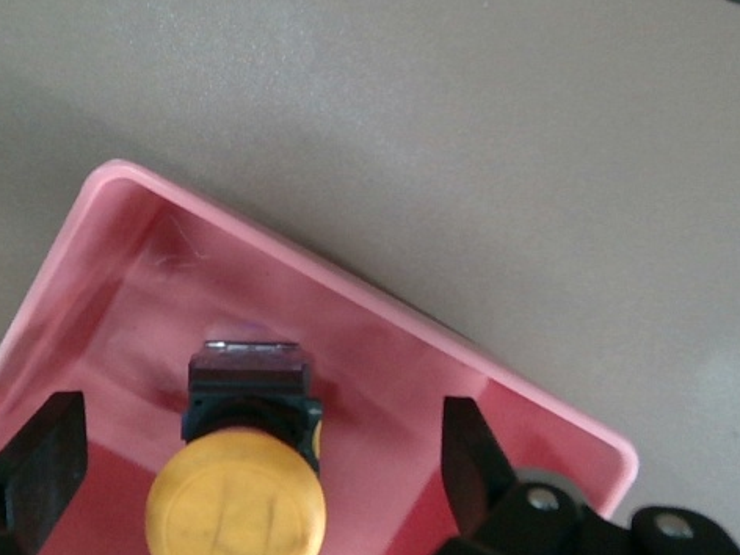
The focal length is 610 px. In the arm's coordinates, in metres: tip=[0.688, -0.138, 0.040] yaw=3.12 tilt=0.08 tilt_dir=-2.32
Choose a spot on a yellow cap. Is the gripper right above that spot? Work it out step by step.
Yellow cap: pixel (237, 500)
Spot straight below the gripper: (269, 411)
Error right in the image ≈ -0.006 m
Error up in the image ≈ -0.003 m
Image right, in the arm's axes = (cos(yaw), sin(yaw)) = (cos(3.12), sin(3.12)) = (-1.000, 0.022)
Image up, in the arm's axes = (-sin(yaw), cos(yaw)) = (-0.022, -1.000)
Move = error right × image right + error up × image up = -0.006 × (-1.000, 0.022) + (-0.003) × (-0.022, -1.000) = (0.006, 0.003) m
Target = tip + move = (0.688, -0.138) + (0.006, 0.003) = (0.694, -0.135) m
Length of the move = √(0.006² + 0.003²) = 0.007 m
Lined up (within 0.02 m)? 0.007 < 0.02, so yes
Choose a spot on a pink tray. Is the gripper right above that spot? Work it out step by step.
Pink tray: pixel (154, 273)
Spot straight below the gripper: (269, 411)
Error right in the image ≈ -0.038 m
Error up in the image ≈ 0.030 m
Image right, in the arm's axes = (cos(yaw), sin(yaw)) = (cos(3.12), sin(3.12)) = (-1.000, 0.022)
Image up, in the arm's axes = (-sin(yaw), cos(yaw)) = (-0.022, -1.000)
Move = error right × image right + error up × image up = -0.038 × (-1.000, 0.022) + 0.030 × (-0.022, -1.000) = (0.037, -0.031) m
Target = tip + move = (0.688, -0.138) + (0.037, -0.031) = (0.725, -0.169) m
Length of the move = √(0.037² + (-0.031)²) = 0.048 m
Lined up (within 0.02 m)? 0.048 ≥ 0.02, so no
